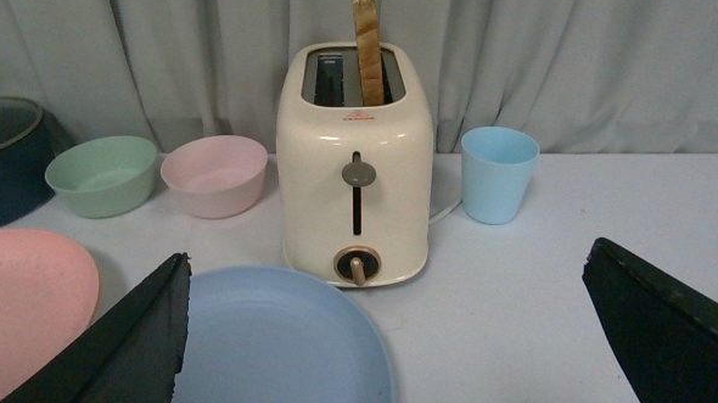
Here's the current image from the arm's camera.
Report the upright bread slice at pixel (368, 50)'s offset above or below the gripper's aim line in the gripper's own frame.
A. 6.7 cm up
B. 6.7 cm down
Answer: B
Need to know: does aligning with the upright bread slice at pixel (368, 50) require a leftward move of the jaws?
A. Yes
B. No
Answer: B
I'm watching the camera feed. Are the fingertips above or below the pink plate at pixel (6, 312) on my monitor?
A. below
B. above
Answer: B
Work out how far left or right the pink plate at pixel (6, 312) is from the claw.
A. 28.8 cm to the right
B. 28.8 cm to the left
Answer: B
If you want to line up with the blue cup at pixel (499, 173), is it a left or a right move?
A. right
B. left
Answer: A
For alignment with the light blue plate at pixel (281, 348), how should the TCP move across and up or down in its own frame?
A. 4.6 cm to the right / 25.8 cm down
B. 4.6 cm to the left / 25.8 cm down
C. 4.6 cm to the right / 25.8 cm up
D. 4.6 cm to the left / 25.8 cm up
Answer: B
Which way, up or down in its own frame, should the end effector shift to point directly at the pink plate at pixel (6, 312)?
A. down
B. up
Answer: A
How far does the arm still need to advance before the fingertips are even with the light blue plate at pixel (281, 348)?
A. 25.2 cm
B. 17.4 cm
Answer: B
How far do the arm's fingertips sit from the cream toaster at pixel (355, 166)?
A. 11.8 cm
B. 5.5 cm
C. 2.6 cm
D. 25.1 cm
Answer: D
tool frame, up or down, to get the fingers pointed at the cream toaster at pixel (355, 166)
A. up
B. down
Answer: B
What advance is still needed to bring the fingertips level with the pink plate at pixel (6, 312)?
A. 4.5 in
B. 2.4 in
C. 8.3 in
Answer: C
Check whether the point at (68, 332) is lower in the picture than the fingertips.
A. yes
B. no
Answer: A
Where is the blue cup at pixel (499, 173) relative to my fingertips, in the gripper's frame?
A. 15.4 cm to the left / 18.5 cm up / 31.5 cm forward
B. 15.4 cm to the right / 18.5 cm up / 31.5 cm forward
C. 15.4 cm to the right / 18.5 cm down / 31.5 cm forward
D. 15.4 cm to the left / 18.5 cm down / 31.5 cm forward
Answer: C
